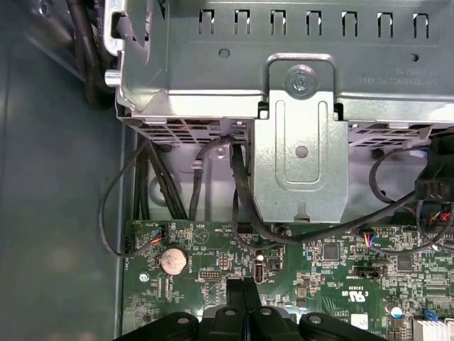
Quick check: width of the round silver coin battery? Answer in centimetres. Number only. 2.0
